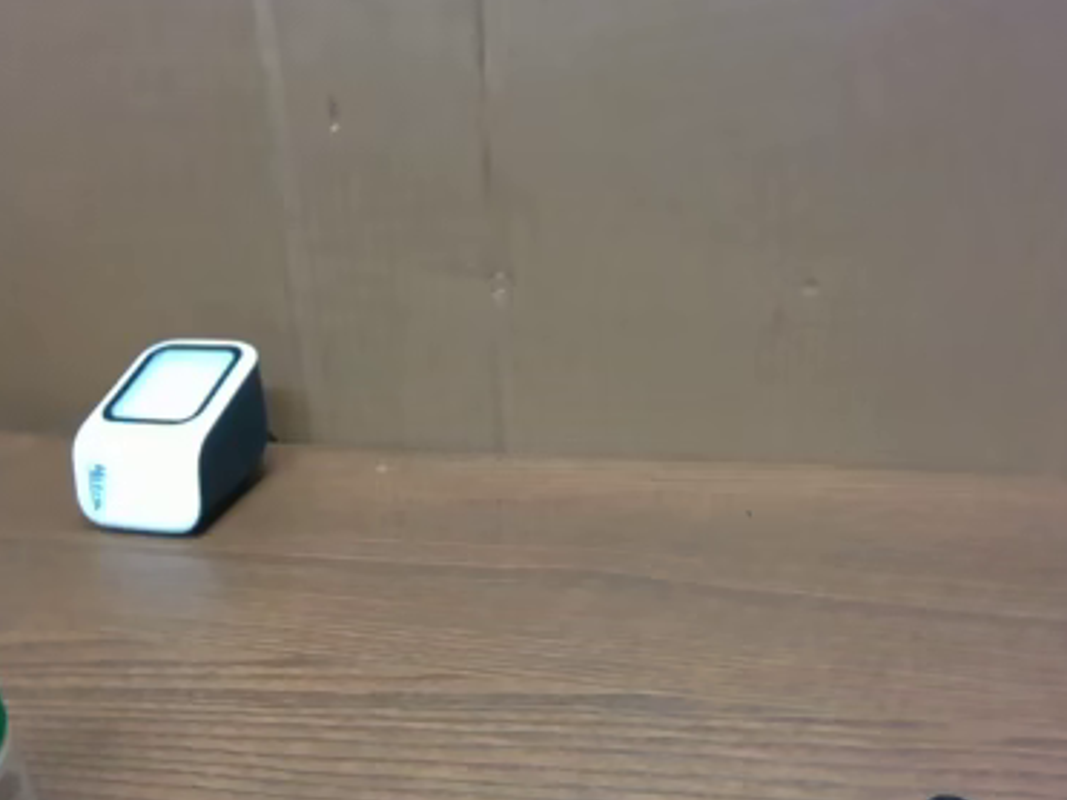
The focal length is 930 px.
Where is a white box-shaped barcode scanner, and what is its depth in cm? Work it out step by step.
Pixel: (170, 443)
Opposite edges: (76, 435), (268, 435)
Span in pixels = 268 - 76 = 192 px
Actual span ~ 12.0 cm
Depth = focal length * actual span / span in pixels = 930 * 12.0 / 192 = 58.1 cm
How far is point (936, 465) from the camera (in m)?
0.583
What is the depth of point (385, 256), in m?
0.621
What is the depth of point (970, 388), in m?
0.558
